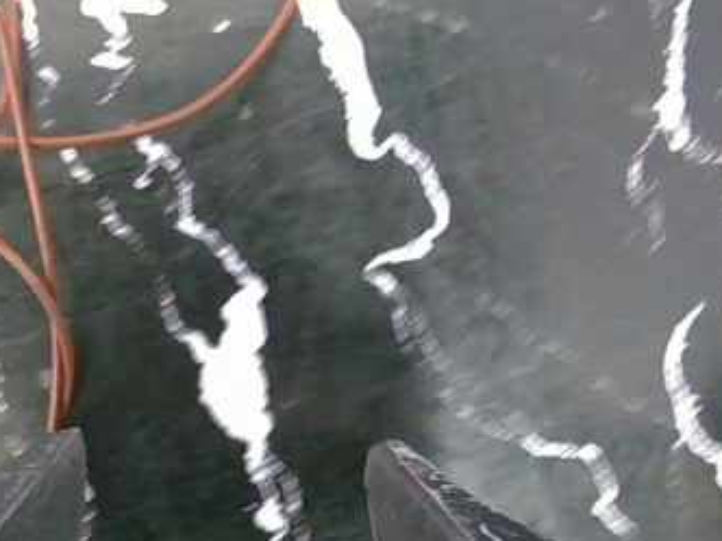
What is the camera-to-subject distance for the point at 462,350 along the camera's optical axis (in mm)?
160

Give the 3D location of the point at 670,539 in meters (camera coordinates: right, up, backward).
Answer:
(0.058, -0.051, -0.165)

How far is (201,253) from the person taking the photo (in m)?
0.15

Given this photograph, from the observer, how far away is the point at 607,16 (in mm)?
170

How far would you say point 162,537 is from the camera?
0.15 m

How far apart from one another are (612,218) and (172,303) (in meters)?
0.08

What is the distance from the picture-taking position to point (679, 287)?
0.553 ft

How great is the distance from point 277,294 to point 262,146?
0.03 meters

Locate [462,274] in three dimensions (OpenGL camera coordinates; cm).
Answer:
(1.8, -0.1, -16.1)

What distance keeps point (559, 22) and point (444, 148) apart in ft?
0.10

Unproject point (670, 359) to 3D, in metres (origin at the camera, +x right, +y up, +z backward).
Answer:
(0.057, -0.017, -0.167)

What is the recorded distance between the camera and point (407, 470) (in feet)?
0.42

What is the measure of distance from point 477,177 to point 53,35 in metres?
0.08

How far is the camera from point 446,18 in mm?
164

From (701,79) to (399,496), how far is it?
0.10 m

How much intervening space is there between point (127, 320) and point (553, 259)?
0.08m

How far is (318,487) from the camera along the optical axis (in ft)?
0.50

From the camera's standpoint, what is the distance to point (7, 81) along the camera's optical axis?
0.485 ft
